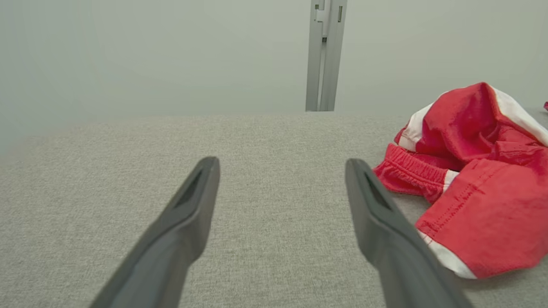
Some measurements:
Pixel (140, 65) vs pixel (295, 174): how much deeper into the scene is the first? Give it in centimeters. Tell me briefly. About 41.0 cm further away.
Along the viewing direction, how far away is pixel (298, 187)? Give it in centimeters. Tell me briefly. Roughly 32.0 cm.
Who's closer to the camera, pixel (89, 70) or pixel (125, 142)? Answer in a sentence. Pixel (125, 142) sits closer.
